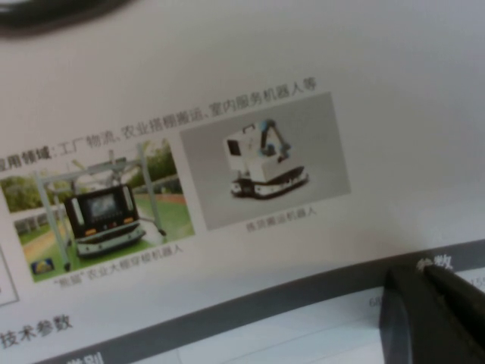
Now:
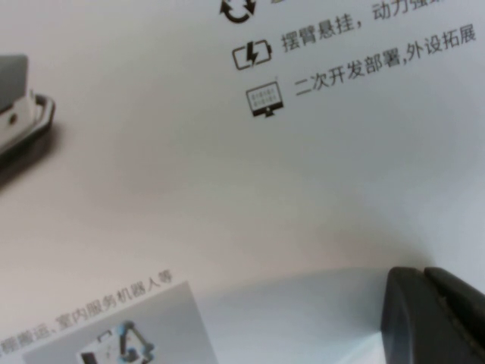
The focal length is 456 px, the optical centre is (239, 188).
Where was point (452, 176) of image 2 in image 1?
out of view
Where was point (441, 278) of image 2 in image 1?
on the gripper
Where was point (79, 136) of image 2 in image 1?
out of view
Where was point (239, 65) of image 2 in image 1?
out of view
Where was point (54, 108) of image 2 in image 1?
out of view
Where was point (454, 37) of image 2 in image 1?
out of view
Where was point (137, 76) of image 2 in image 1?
out of view
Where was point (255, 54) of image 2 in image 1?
out of view
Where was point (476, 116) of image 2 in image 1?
out of view
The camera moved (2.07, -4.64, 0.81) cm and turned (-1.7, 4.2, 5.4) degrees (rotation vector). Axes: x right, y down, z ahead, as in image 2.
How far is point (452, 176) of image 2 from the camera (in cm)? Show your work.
Same point in image 1: out of view, so can't triangulate
Depth ≈ 11.0 cm
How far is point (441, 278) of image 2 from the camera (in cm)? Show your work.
Same point in image 1: it moves with the camera, so can't triangulate
Depth ≈ 10.2 cm
